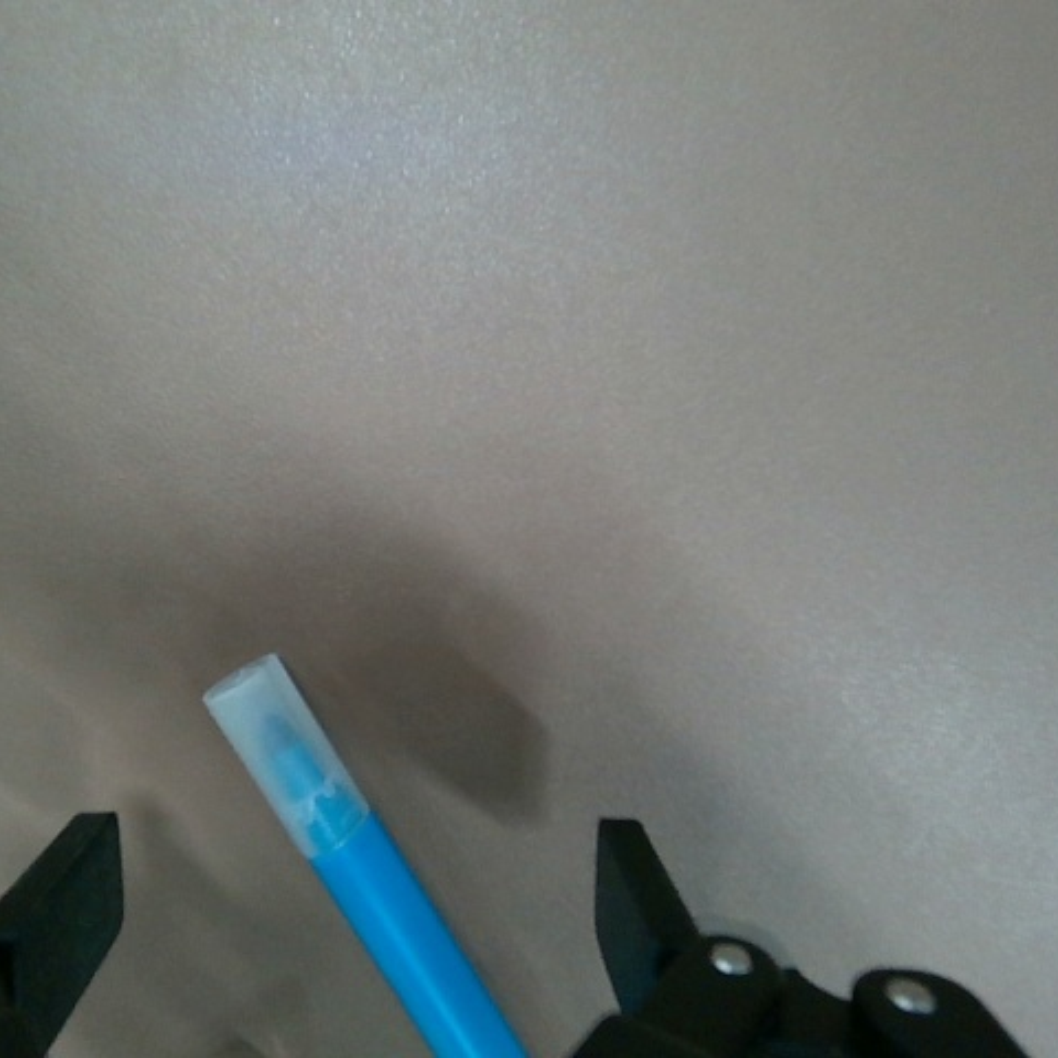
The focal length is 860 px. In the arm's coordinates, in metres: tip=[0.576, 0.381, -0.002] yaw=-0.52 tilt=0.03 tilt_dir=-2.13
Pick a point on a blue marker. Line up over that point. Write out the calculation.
Blue marker: at (360, 878)
Spot straight below the gripper: (367, 842)
Offset right in the picture ≈ -0.001 m
Offset up in the picture ≈ -0.004 m
Picture right, in the arm's axes = (cos(yaw), sin(yaw)) = (cos(-0.52), sin(-0.52)) = (0.868, -0.497)
Picture up, in the arm's axes = (-sin(yaw), cos(yaw)) = (0.497, 0.868)
Move = offset right * picture right + offset up * picture up = -0.001 * (0.868, -0.497) + (-0.004) * (0.497, 0.868) = (-0.003, -0.003) m
Goal = tip + move = (0.576, 0.381) + (-0.003, -0.003) = (0.573, 0.378) m
Distance to move = sqrt((-0.003)^2 + (-0.003)^2) = 0.004 m
Lined up to begin with (within 0.02 m)? 0.004 < 0.02, so yes
